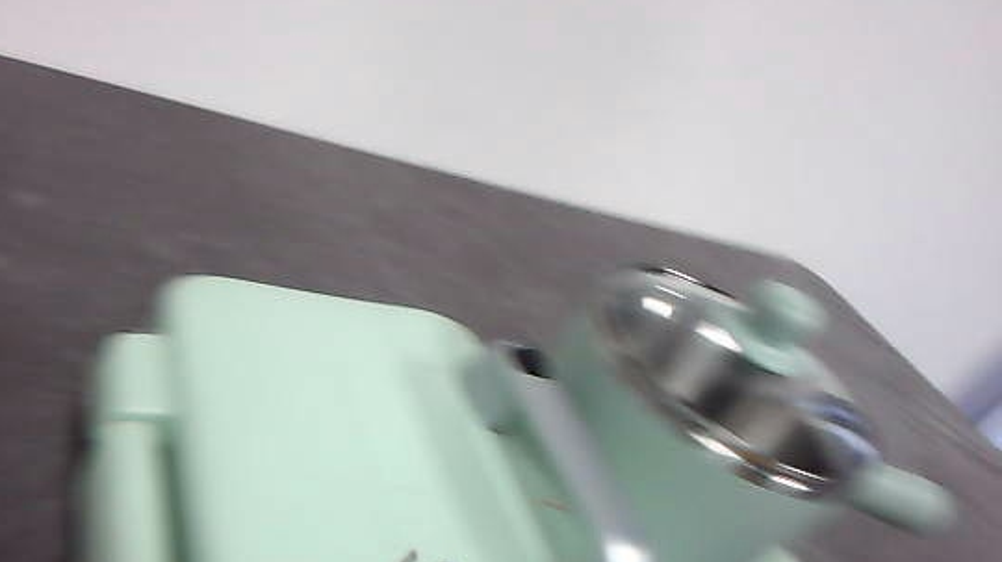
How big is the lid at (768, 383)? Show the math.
True size ≈ 14.5 cm
Opposite edges: (636, 269), (862, 464)
Apparent size = √((862 - 636)² + (464 - 269)²) = 298 px
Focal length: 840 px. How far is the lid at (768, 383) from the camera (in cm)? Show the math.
Depth = focal length × true size / apparent size = 840 × 14.5 / 298 = 40.9 cm
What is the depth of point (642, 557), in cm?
30.6
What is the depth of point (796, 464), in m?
0.391
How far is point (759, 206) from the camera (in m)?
1.014
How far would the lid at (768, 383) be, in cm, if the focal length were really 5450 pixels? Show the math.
Depth = focal length × true size / apparent size = 5450 × 14.5 / 298 = 265.2 cm
